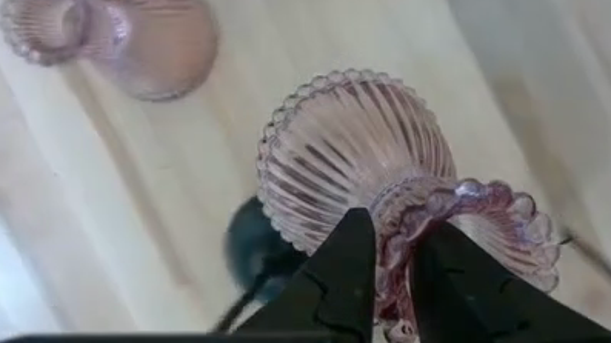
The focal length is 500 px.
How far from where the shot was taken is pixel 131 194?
1.250ft

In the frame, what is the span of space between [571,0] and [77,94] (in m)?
0.357

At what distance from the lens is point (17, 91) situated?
0.397 m

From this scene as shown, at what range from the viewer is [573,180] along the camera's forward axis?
311 millimetres

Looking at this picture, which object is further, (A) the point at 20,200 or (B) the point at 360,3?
(A) the point at 20,200

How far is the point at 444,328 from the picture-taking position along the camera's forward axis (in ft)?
0.247

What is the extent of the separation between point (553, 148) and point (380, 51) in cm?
13.1

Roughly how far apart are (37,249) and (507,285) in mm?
413

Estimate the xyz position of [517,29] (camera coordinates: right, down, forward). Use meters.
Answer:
(0.139, -0.093, 0.310)

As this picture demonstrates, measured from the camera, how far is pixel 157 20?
0.274m

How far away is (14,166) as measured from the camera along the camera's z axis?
404mm

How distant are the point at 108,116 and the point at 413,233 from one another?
33.7 centimetres

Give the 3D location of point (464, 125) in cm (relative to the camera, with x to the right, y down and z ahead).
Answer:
(9.4, -2.7, 28.8)

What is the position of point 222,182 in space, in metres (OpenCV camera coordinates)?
(-0.054, 0.007, 0.331)

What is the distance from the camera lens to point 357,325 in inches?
2.42

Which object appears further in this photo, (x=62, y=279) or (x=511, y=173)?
(x=62, y=279)

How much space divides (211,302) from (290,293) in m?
0.315

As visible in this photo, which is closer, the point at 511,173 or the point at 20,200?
the point at 511,173

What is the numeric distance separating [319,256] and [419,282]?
0.79 inches

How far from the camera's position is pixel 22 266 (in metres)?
0.411

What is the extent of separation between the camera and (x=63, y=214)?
397 mm
